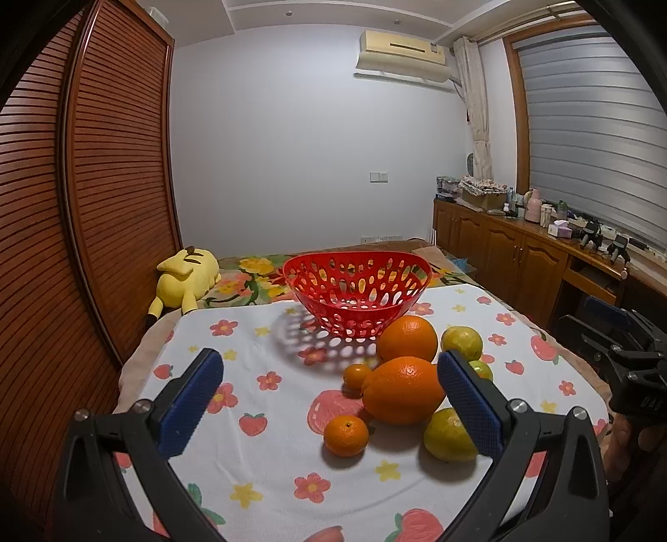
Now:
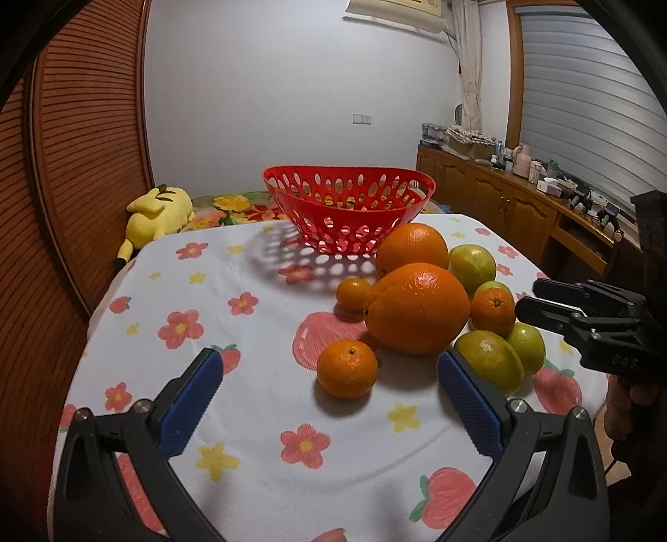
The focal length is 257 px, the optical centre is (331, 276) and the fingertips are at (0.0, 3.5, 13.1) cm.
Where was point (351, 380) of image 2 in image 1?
[347, 444]
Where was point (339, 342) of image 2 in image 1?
[342, 415]
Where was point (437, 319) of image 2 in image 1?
[414, 402]
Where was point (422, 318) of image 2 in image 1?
[401, 402]
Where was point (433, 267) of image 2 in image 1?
[417, 360]
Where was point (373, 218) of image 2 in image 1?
[375, 314]
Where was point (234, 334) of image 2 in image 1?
[262, 405]
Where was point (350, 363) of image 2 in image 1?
[346, 432]
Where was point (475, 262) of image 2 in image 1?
[462, 344]
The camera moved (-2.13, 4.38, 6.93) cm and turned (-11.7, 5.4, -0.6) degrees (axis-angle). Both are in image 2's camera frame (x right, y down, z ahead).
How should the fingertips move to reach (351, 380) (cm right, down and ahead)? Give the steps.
In image 1: (347, 444)
Lens distortion: noticeable, but triangulation still works here
Corrected for the turn = (347, 444) rotated by (11.7, -5.4, 0.6) degrees = (321, 377)
Shift in x = 321 − 351 = -30 px
Pixels from centre = 321 − 331 = -10 px
Depth = (focal length × move right − pixels from centre × move ahead) ÷ shift = (257 × (-2.13) − (-10) × 6.93) ÷ (-30) = (-547.41 − (-69.3)) ÷ (-30) = -478.11 ÷ (-30) = 15.9 cm
Right of the camera ≈ 1.3 cm
Down from the camera ≈ 6.8 cm
From the fingertips = (right, down, depth) − fingertips = (1.3, 6.8, 15.9) − (0.0, 3.5, 13.1) = (1.3, 3.3, 2.8) cm
Would closing now pinch that exact spot? no
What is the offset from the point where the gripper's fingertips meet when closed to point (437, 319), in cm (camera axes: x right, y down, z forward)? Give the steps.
In image 1: (414, 402)
Lens distortion: too large to triangulate
Estimated depth ≈ 17.7 cm
Right of the camera ≈ 7.8 cm
Down from the camera ≈ 3.2 cm
From the fingertips = (right, down, depth) − fingertips = (7.8, 3.2, 17.7) − (0.0, 3.5, 13.1) = (7.8, -0.3, 4.6) cm
Would closing now pinch that exact spot? no
